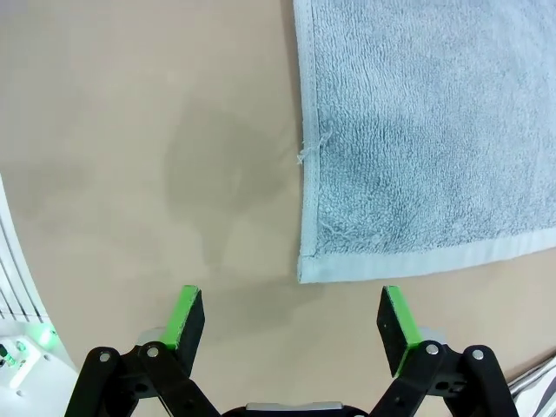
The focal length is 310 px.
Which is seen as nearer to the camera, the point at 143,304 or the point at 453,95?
the point at 453,95

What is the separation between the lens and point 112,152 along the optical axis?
0.449ft

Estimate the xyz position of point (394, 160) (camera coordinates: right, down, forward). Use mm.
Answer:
(59, -28, 151)

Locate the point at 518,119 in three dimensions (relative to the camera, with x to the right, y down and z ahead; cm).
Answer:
(14.8, -5.9, 14.8)

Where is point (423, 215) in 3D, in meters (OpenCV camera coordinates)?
(0.081, 0.000, 0.164)

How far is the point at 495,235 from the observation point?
17.7 centimetres

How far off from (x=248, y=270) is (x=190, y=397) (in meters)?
0.096

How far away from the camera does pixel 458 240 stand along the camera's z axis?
174mm

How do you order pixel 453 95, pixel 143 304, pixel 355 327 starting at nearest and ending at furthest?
1. pixel 453 95
2. pixel 143 304
3. pixel 355 327

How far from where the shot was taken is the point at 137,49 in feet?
0.396

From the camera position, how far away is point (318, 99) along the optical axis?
13.8cm

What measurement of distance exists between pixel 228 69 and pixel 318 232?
0.301 feet

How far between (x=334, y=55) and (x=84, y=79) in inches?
4.71

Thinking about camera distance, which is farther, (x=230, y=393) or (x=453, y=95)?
(x=230, y=393)

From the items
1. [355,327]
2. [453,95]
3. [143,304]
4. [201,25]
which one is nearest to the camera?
[201,25]

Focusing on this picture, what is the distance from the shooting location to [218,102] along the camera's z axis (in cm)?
13.4

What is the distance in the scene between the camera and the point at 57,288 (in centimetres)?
16.1

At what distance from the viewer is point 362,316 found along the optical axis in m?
0.188

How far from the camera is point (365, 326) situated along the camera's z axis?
19.1cm

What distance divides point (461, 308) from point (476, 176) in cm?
10.1

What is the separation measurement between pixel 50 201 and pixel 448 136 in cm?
22.1

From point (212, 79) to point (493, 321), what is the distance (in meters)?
0.269

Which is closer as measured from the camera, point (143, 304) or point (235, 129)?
point (235, 129)
